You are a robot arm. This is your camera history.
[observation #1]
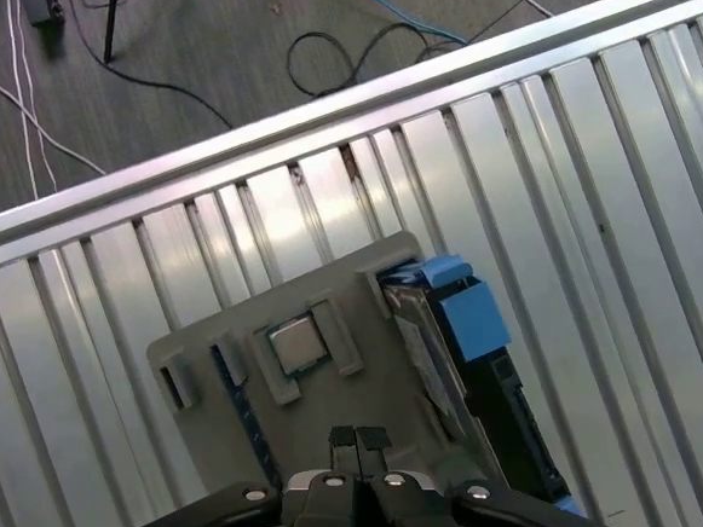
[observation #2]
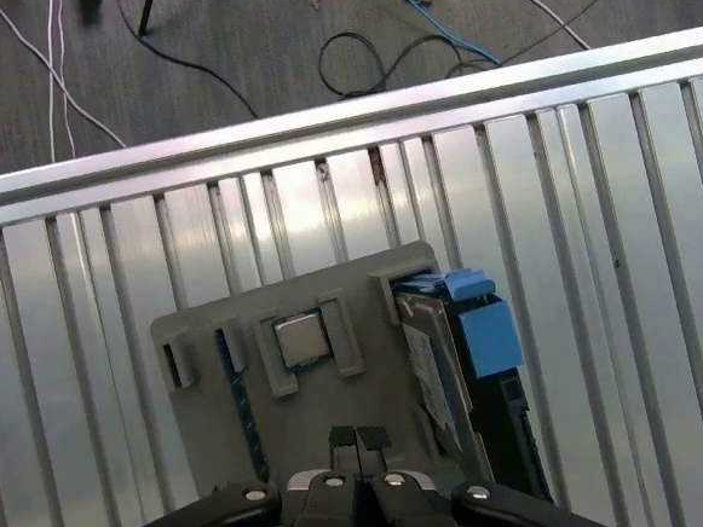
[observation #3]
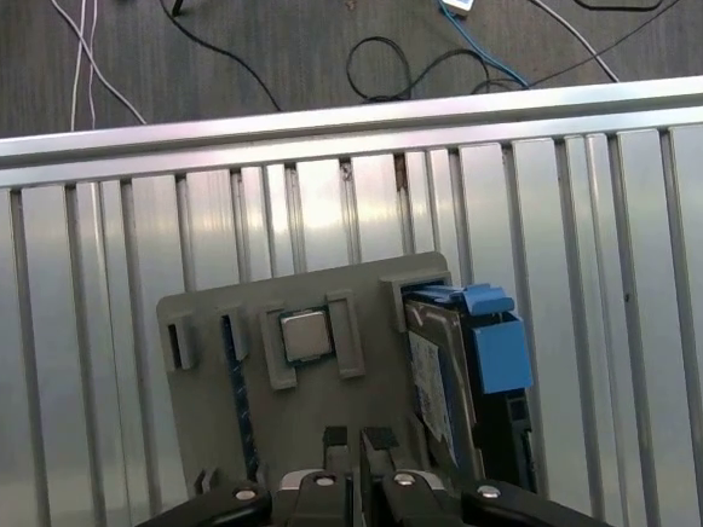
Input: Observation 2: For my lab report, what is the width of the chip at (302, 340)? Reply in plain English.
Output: Somewhere near 3.1 centimeters.
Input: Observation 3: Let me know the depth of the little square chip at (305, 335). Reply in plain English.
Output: About 32.8 centimeters from the camera.
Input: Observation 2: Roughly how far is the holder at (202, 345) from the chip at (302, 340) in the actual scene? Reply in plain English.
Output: Looks like 7.0 centimeters.
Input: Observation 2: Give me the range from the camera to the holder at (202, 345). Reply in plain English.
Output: 33.5 centimeters from the camera.
